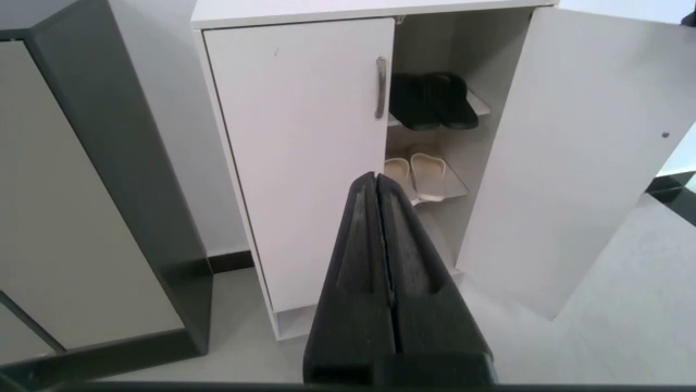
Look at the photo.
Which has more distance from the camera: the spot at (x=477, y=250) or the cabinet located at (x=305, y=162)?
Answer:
the spot at (x=477, y=250)
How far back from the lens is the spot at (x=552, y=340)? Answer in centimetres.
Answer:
89.9 cm
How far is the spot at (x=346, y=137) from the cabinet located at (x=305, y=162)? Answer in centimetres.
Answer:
7.4 cm
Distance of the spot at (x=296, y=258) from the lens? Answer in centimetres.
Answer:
69.6 cm
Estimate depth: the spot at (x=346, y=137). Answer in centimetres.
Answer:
54.4 cm
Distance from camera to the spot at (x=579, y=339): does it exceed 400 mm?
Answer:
yes
